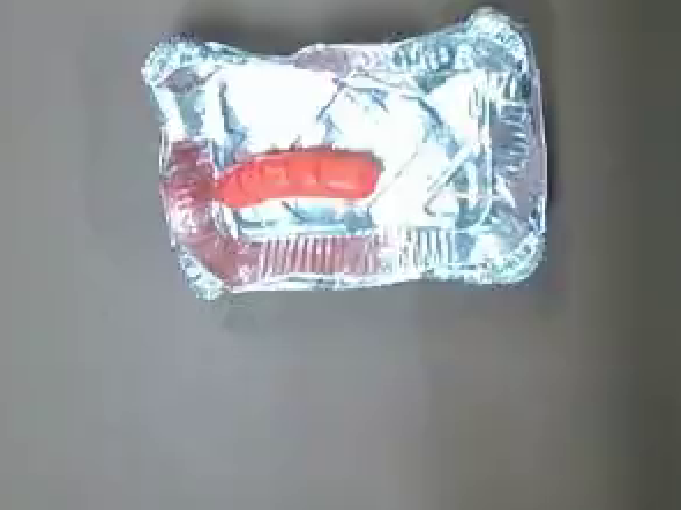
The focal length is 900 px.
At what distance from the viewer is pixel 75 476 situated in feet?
2.06

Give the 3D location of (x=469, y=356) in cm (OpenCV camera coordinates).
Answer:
(8.5, 6.7, 59.0)

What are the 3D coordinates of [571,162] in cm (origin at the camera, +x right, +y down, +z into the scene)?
(14.4, -5.7, 55.7)

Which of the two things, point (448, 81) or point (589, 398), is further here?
point (589, 398)

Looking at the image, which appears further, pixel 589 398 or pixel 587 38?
pixel 589 398

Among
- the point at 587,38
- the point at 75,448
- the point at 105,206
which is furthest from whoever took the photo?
the point at 75,448

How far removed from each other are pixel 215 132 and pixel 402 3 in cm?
14.0

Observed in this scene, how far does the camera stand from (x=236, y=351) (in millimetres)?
600

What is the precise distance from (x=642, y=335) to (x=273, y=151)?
266mm

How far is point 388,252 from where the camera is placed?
55.5cm

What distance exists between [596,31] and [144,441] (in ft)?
1.31

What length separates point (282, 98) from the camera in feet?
1.83

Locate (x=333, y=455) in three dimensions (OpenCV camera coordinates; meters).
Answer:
(-0.005, 0.138, 0.612)

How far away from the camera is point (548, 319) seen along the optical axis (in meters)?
0.58

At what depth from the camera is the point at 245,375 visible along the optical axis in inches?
23.75

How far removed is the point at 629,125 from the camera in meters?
0.55

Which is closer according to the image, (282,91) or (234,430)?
(282,91)

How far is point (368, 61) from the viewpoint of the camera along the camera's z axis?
1.704 feet

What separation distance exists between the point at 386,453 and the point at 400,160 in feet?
0.66

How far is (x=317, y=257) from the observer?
55.8cm

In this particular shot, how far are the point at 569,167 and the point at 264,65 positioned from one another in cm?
19.7

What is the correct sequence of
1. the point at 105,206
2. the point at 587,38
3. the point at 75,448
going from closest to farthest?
the point at 587,38 → the point at 105,206 → the point at 75,448

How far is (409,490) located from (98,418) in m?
0.22
